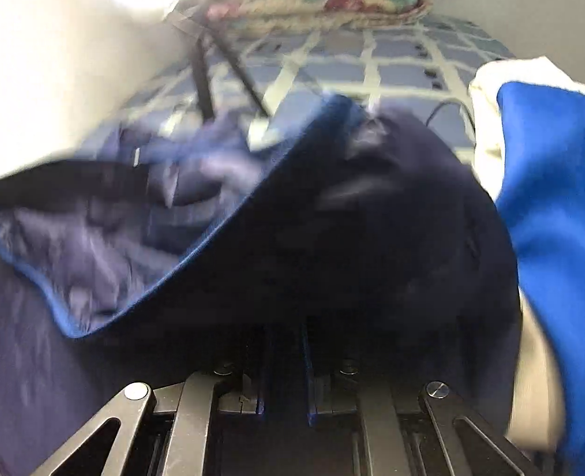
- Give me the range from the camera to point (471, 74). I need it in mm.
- Estimated at 411 millimeters.
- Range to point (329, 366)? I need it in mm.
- I'd estimate 75 millimeters.
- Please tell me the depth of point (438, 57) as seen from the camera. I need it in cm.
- It's about 46.4 centimeters away.
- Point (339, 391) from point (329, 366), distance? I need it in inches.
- Approximately 0.3 inches.
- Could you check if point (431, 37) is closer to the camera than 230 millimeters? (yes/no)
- no
